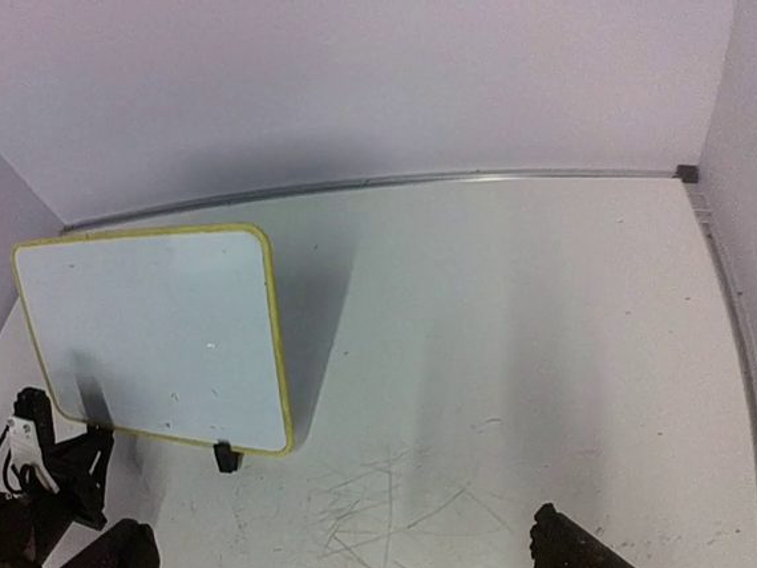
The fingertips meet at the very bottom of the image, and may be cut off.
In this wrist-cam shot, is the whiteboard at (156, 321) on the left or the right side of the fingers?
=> left
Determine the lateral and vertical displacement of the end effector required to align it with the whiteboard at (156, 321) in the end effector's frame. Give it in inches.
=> 6.2 left, 3.1 down
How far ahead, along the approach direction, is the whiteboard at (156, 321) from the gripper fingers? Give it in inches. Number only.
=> 10.5
